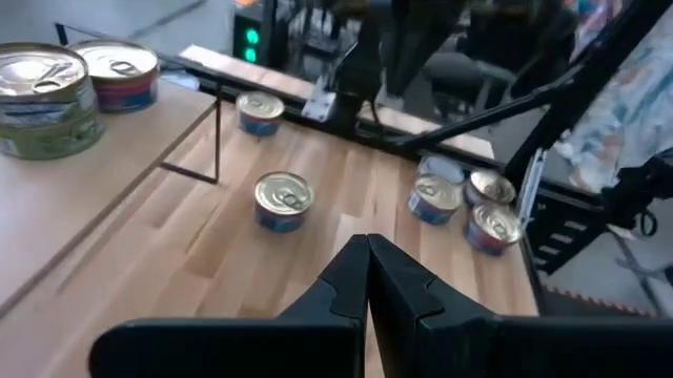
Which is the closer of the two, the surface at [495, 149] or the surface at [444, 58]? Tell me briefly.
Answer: The surface at [495, 149] is nearer the lens.
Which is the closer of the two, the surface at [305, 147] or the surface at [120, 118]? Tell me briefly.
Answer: The surface at [120, 118] is nearer the lens.
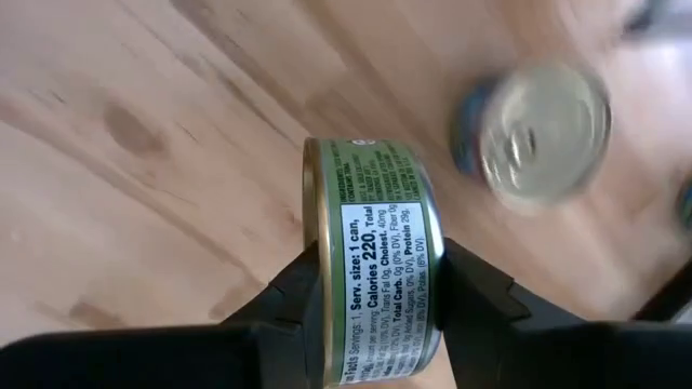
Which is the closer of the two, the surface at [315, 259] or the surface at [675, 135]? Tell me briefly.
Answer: The surface at [315, 259] is nearer the lens.
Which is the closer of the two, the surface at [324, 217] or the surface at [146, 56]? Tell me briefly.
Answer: The surface at [324, 217] is nearer the lens.
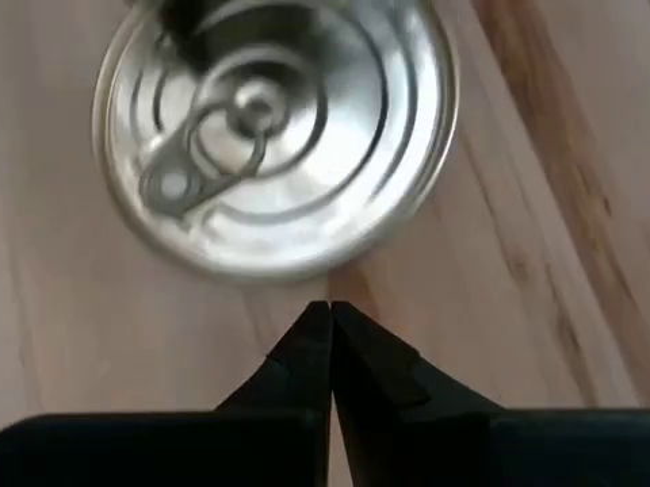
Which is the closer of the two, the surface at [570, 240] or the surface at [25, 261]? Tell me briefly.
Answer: The surface at [570, 240] is nearer the lens.
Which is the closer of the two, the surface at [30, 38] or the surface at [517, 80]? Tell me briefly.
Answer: The surface at [517, 80] is nearer the lens.
